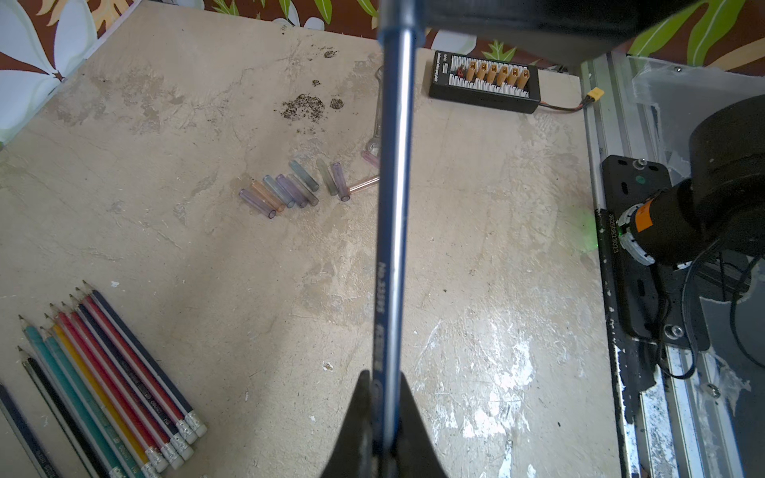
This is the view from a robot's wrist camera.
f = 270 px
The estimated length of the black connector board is 14 cm.
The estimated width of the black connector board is 6 cm.
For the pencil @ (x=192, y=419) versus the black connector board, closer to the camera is the pencil.
